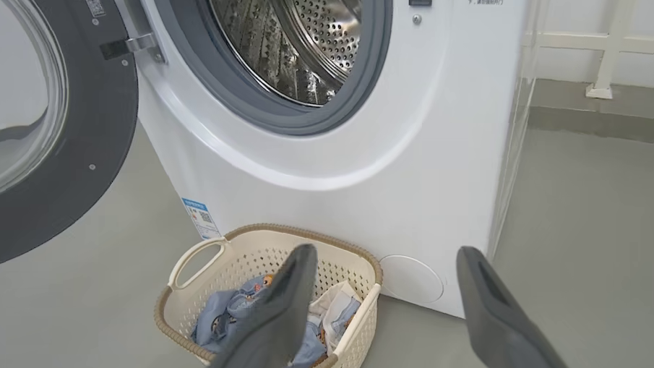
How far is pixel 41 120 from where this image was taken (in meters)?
0.475

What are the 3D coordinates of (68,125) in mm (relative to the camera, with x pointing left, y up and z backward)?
(313, 71, -476)

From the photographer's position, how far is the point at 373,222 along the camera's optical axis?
1.617ft

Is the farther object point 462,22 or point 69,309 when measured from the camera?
point 69,309

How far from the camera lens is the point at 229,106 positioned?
0.532 meters

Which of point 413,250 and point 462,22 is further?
point 413,250

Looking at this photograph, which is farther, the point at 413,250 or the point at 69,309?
the point at 69,309

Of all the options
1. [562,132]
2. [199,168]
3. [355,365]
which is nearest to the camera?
[355,365]

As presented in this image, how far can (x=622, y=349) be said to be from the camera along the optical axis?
44.5 cm

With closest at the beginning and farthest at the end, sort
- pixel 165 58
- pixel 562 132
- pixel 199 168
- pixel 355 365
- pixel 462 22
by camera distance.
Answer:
pixel 462 22, pixel 355 365, pixel 165 58, pixel 199 168, pixel 562 132

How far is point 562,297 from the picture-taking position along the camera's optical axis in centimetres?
53.5

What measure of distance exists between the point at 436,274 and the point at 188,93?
442 mm

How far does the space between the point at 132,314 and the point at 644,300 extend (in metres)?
0.857

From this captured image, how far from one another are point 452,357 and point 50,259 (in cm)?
85.7

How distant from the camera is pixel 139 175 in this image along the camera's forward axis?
111.2cm

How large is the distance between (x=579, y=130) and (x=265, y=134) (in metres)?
0.917

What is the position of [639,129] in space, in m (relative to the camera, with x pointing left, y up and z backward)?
(-0.844, 0.150, -0.872)

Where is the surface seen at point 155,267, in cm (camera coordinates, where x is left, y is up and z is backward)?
(34.1, -16.7, -76.5)

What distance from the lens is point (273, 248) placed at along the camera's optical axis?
613 mm

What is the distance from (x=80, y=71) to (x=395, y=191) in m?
0.405

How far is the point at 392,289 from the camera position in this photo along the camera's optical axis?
0.557m

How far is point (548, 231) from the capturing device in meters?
0.660

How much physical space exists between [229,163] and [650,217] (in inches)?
31.84
